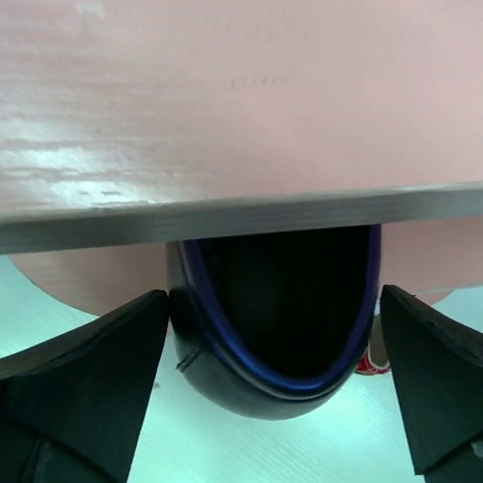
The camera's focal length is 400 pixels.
Question: How far left/right must the TCP travel to sit in line with the top board at (286, 101)? Reply in plain English.
Answer: Best guess: 0.5 centimetres right.

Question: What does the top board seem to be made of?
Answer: It looks like wood or a wood-like laminate with a glossy surface.

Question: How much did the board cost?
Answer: The photo can't tell me what the board cost.

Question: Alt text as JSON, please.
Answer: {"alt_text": "A dark, open-topped item with a blue-purple rim under the edge of a pinkish board, between two black gripper fingers."}

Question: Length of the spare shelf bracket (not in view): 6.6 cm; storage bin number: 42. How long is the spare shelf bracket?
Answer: The spare shelf bracket is 6.6 cm long.

Question: Give the distance from the end effector fingertips to the dark purple shoe at (266, 372). Reply in plain English.
Answer: Around 4.3 centimetres to the dark purple shoe at (266, 372).

